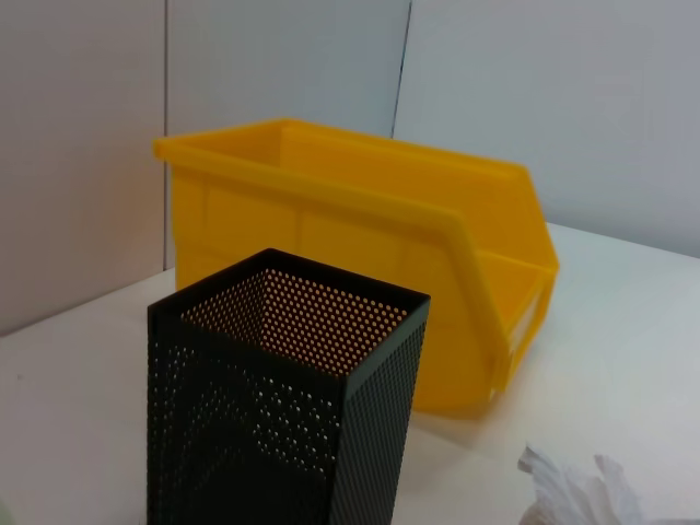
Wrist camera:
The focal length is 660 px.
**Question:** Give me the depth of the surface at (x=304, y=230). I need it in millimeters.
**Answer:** ~359 mm.

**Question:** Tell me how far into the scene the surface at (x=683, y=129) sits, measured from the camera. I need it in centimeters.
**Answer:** ~70.8 cm.

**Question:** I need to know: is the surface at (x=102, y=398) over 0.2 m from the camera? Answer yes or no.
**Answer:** Yes.

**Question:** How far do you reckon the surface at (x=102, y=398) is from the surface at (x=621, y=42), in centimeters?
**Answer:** ~62.9 cm.

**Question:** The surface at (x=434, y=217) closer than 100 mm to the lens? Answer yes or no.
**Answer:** No.

